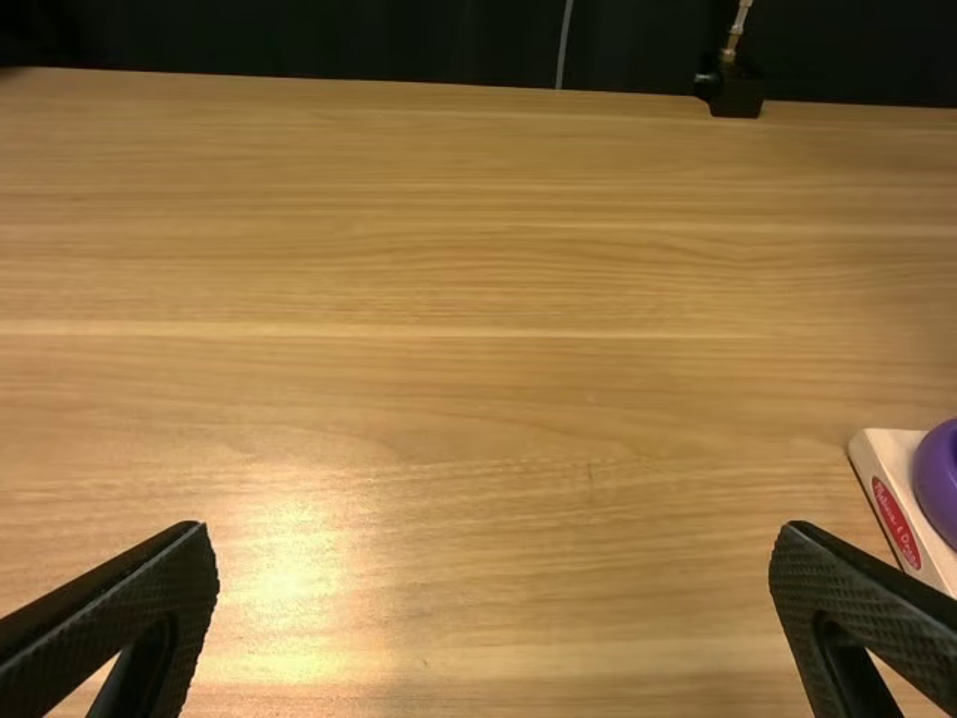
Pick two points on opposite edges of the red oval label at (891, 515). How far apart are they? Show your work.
Real span ≈ 3.8 cm
Edge pixels: (872, 477), (917, 568)
Apparent span = √((917 − 872)² + (568 − 477)²) = 102 px
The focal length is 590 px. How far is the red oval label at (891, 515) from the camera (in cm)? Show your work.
Depth = focal length × real span ÷ apparent span = 590 × 3.8 ÷ 102 = 22.0 cm
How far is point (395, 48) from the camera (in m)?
0.560
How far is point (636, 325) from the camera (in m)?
0.322
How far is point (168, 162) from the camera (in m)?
0.424
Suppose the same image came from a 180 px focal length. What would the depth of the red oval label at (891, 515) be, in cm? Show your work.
Depth = focal length × real span ÷ apparent span = 180 × 3.8 ÷ 102 = 6.7 cm
